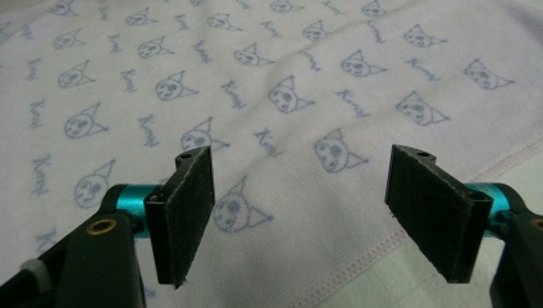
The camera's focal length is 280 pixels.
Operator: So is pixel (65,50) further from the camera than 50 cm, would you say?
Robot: No
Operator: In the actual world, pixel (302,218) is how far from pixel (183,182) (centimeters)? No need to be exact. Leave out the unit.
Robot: 7
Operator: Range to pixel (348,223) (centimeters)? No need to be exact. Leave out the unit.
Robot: 13
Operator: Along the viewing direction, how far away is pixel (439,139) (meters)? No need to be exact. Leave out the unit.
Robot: 0.15
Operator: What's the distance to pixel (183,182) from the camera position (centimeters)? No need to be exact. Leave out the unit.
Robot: 8
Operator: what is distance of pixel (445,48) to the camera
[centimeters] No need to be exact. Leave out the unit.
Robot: 20
